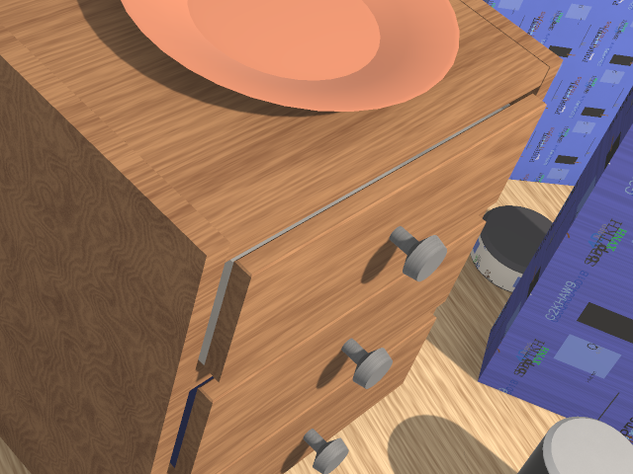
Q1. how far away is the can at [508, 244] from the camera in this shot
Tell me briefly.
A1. Looks like 964 mm.

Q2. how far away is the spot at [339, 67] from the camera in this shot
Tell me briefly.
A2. Looks like 587 mm.

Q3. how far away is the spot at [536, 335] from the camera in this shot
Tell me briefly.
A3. Looks like 838 mm.

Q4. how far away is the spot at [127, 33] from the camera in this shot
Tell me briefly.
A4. Looks like 569 mm.

